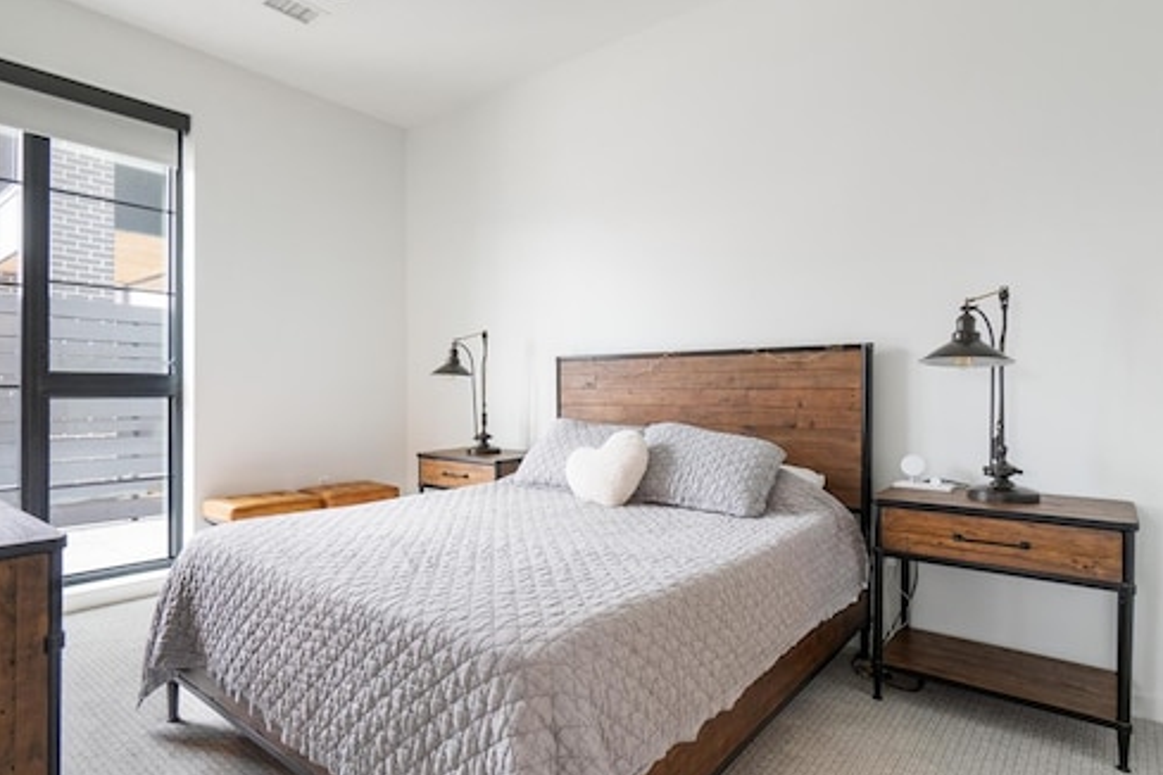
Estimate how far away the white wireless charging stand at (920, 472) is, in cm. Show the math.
Edge pixels: (894, 481), (958, 487)
Actual size ≈ 25.3 cm
Apparent size = √((958 − 894)² + (487 − 481)²) = 64 px
Focal length ≈ 660 px
Depth = focal length × actual size / apparent size = 660 × 25.3 / 64 = 260.9 cm
